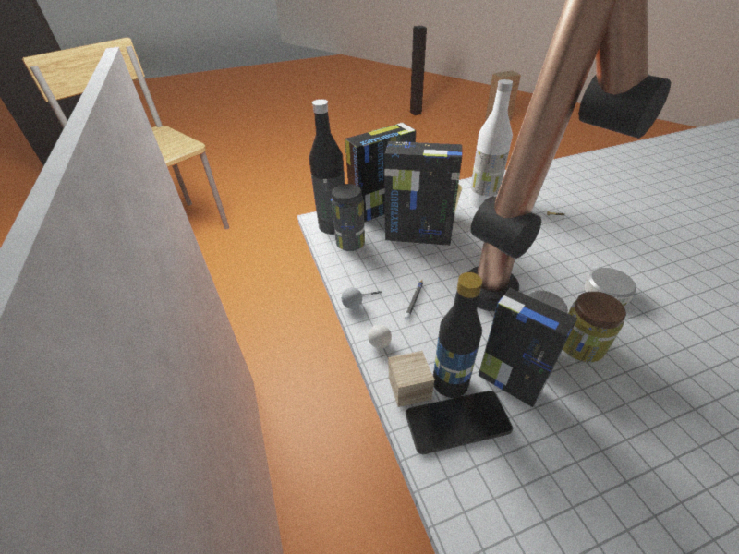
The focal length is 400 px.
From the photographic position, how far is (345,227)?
0.871 m

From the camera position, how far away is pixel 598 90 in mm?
580

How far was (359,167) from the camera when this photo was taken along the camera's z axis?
904 millimetres

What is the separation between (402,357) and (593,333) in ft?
1.003

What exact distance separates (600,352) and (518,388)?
16.3 centimetres

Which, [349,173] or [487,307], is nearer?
[487,307]

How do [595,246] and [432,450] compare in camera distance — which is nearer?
[432,450]

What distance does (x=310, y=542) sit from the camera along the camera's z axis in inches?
41.40

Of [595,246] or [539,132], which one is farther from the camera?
[595,246]

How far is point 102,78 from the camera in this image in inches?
22.35

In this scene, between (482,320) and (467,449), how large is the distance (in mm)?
255

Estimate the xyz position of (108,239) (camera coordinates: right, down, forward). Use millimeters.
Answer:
(-273, -39, 415)

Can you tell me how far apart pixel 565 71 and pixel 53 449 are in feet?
2.184

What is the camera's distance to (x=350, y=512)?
3.612ft

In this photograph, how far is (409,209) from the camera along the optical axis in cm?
88.0

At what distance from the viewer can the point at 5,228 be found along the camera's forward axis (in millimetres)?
2193

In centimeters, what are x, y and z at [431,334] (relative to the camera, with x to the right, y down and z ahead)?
(11.5, 10.7, 73.5)
